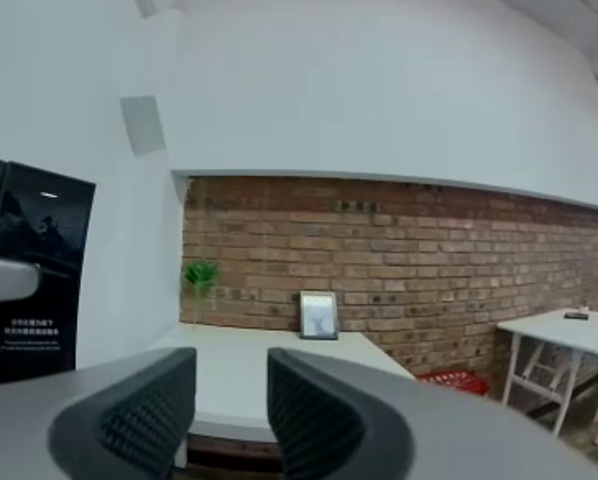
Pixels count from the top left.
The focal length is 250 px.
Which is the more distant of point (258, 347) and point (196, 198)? point (196, 198)
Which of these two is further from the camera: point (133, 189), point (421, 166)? point (421, 166)
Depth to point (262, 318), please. roughly 104.3 cm
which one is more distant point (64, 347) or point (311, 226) point (311, 226)
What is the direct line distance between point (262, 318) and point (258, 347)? roughly 20.1 cm
